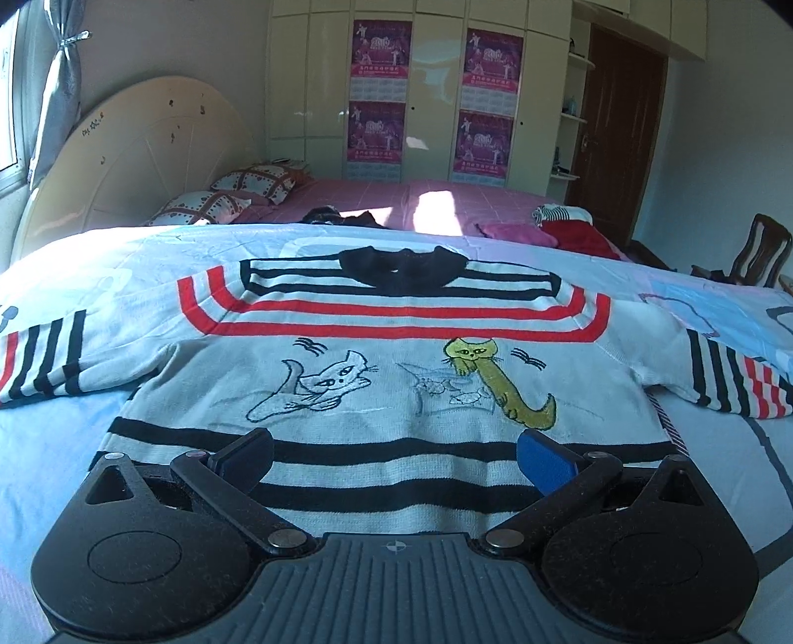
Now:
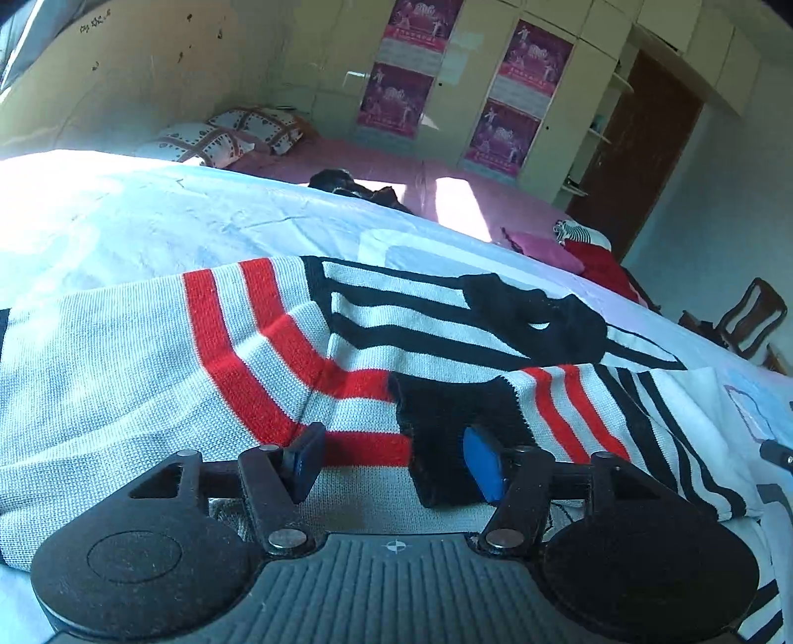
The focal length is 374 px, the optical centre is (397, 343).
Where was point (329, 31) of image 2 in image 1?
[301, 83]
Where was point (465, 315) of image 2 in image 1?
[336, 272]
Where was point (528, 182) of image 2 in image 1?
[518, 179]
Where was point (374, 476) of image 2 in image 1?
[248, 339]
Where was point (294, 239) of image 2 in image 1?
[243, 254]
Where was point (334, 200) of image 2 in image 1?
[274, 228]
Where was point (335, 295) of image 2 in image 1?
[252, 275]
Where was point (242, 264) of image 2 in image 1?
[208, 270]
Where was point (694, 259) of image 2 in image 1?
[696, 214]
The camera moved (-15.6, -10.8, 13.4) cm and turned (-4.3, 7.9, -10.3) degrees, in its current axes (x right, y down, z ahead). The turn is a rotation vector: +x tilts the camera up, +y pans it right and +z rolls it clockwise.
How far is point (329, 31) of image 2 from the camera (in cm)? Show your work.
Same point in image 1: (301, 83)
Lens distortion: too large to triangulate
Estimated depth ≈ 166.8 cm
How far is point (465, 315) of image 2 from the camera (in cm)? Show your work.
Same point in image 1: (336, 272)
Lens distortion: small
Corrected for the turn = (336, 272) rotated by (4.3, -7.9, 10.3) degrees = (297, 225)
Shift in x = 297 - 465 = -168 px
Pixels from centre = 297 - 397 = -100 px
Depth = (focal length × move right - pixels from centre × move ahead) / shift = (374 × (-15.6) - (-100) × 13.4) / (-168) = (-5834.4 - (-1340)) / (-168) = -4494.4 / (-168) = 26.8 cm
